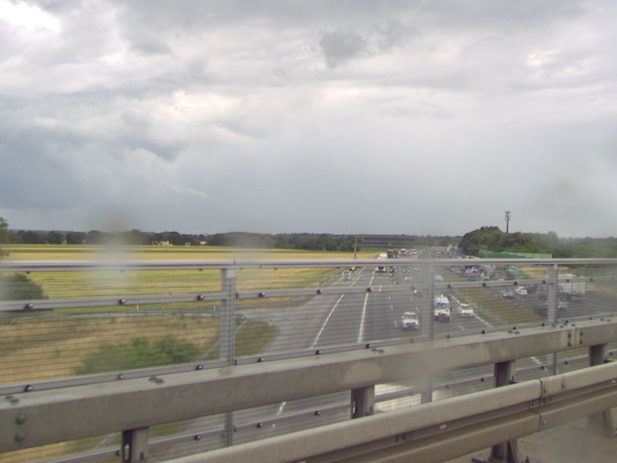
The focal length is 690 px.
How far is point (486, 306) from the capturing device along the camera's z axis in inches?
237

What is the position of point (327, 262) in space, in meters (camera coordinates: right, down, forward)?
(0.13, 0.21, 4.71)

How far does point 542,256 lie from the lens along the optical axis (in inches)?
259

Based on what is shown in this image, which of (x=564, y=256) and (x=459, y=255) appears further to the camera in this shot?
(x=564, y=256)

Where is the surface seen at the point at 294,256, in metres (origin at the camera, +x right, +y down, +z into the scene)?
(-0.09, 0.16, 4.50)

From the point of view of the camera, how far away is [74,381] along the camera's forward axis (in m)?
38.3

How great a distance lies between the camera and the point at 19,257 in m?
3.35

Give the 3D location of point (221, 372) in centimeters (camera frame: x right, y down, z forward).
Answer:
(-571, 884, 4443)

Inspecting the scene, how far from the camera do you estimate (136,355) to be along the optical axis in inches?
1702

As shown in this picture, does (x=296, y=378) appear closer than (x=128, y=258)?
No

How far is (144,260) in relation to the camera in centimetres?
375

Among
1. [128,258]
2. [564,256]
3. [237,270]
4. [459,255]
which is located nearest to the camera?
[128,258]

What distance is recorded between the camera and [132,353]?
42299mm

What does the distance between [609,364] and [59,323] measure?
70.5m

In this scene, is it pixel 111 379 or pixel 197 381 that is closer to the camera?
pixel 111 379

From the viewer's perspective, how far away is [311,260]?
4.63m

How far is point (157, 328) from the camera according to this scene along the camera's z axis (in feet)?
235

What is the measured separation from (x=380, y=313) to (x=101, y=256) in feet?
7.12

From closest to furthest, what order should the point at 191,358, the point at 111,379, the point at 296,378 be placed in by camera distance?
1. the point at 111,379
2. the point at 296,378
3. the point at 191,358

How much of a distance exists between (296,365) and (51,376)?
16.4 m

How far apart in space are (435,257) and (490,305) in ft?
2.77

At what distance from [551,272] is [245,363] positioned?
43235mm

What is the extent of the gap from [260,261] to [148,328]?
69.7 metres
